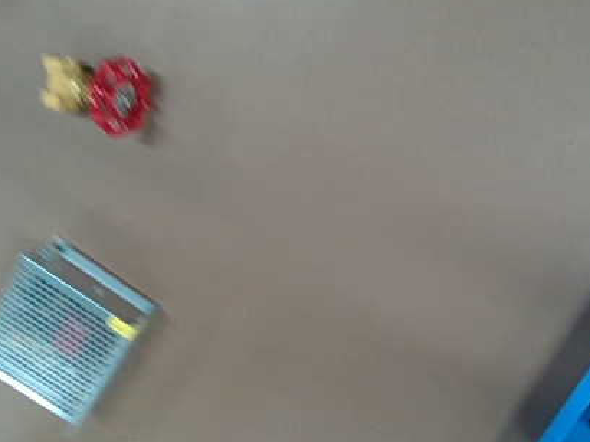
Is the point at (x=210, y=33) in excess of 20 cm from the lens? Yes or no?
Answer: Yes.
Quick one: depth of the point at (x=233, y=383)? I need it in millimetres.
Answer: 462 mm.
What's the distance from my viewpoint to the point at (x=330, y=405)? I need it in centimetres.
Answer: 45.1 cm.
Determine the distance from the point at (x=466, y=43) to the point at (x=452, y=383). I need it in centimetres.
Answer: 25.4 cm.
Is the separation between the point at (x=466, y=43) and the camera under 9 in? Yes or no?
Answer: No.
